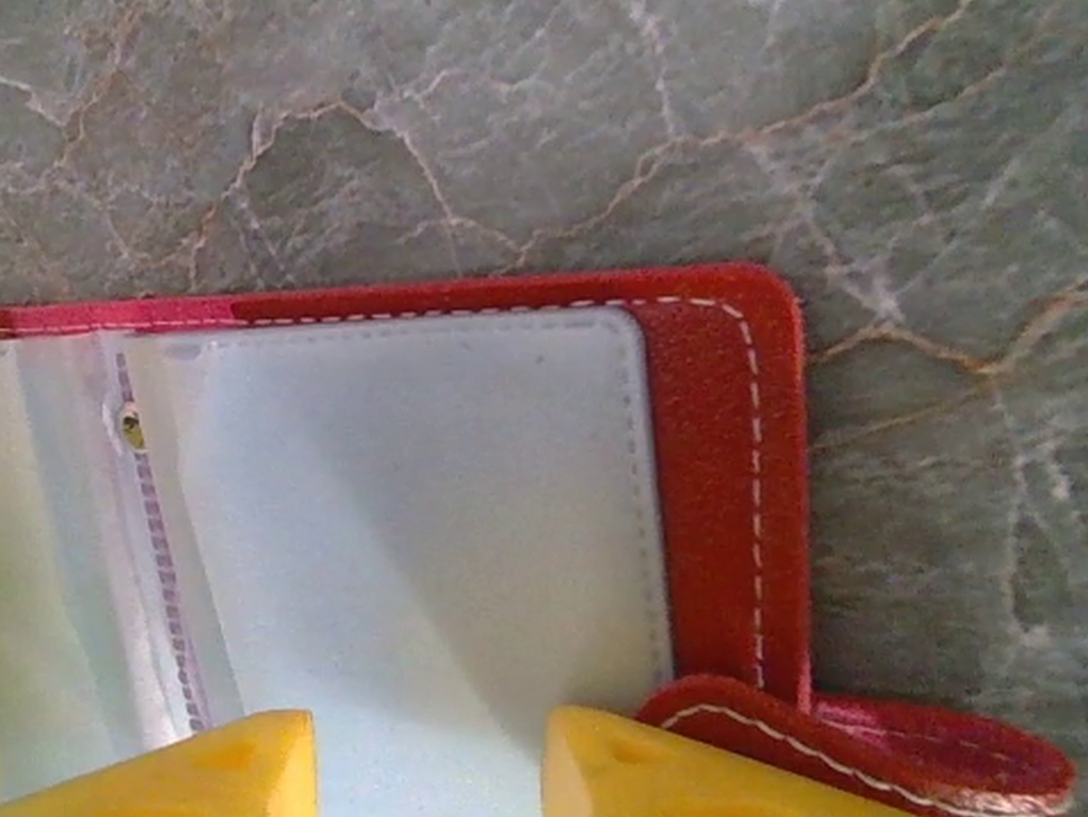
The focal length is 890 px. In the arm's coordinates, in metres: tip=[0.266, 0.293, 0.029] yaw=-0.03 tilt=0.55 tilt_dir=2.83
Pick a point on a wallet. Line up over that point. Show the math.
Wallet: at (413, 512)
Spot straight below the gripper: (464, 709)
Offset right in the picture ≈ -0.007 m
Offset up in the picture ≈ 0.023 m
Picture right, in the arm's axes = (cos(yaw), sin(yaw)) = (cos(-0.03), sin(-0.03)) = (1.000, -0.030)
Picture up, in the arm's axes = (-sin(yaw), cos(yaw)) = (0.030, 1.000)
Move = offset right × picture right + offset up × picture up = -0.007 × (1.000, -0.030) + 0.023 × (0.030, 1.000) = (-0.006, 0.023) m
New position = tip + move = (0.266, 0.293) + (-0.006, 0.023) = (0.260, 0.316) m
Length of the move = √((-0.006)² + 0.023²) = 0.024 m
Lined up before the move (within 0.02 m)? 0.024 ≥ 0.02, so no
